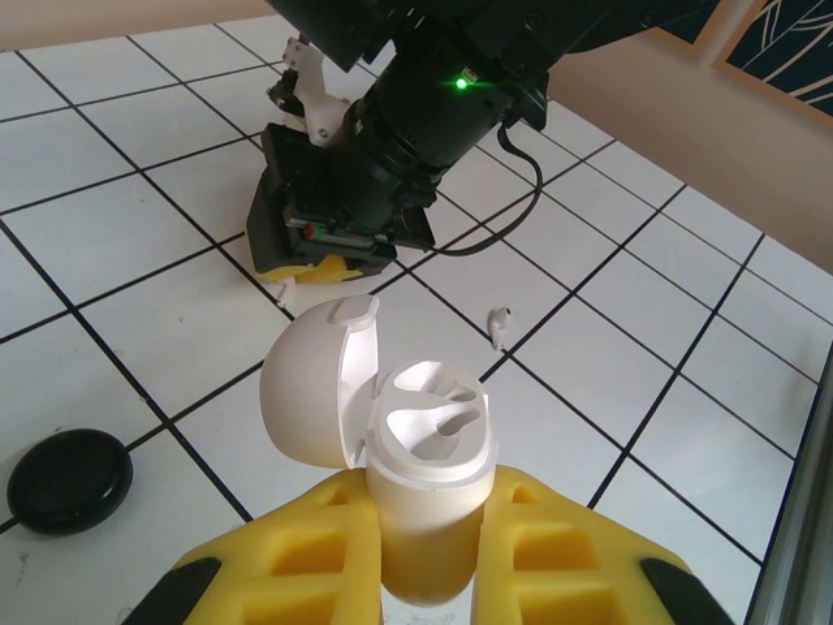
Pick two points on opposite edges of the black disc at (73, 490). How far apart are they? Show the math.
Physical span: about 4.8 cm
Edges: (48, 439), (92, 527)
Span in the image = sqrt((92 - 48)^2 + (527 - 439)^2) = 98 px
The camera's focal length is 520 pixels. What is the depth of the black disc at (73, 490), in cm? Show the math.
Depth = focal length * physical span / span in the image = 520 * 4.8 / 98 = 25.5 cm
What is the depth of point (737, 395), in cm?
39.8
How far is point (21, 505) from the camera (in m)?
0.223
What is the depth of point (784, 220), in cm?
61.3
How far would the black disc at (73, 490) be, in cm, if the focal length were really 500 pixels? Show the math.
Depth = focal length * physical span / span in the image = 500 * 4.8 / 98 = 24.5 cm
